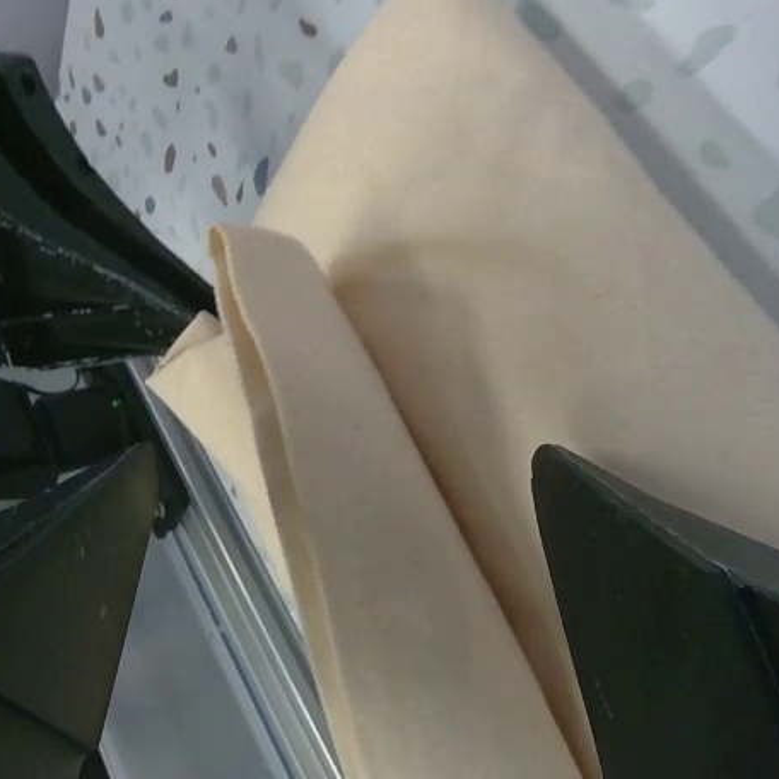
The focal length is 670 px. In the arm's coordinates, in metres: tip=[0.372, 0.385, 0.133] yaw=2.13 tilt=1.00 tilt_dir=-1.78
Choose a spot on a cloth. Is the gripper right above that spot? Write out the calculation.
Cloth: pixel (509, 296)
Spot straight below the gripper: (490, 413)
Gap right in the image ≈ -0.001 m
Gap up in the image ≈ 0.031 m
Image right, in the arm's axes = (cos(yaw), sin(yaw)) = (cos(2.13), sin(2.13)) = (-0.531, 0.848)
Image up, in the arm's axes = (-sin(yaw), cos(yaw)) = (-0.848, -0.531)
Move = gap right · image right + gap up · image up = -0.001 · (-0.531, 0.848) + 0.031 · (-0.848, -0.531) = (-0.026, -0.017) m
New position = tip + move = (0.372, 0.385) + (-0.026, -0.017) = (0.346, 0.368) m
Length of the move = √((-0.026)² + (-0.017)²) = 0.031 m
Lined up (within 0.02 m)? 0.031 ≥ 0.02, so no
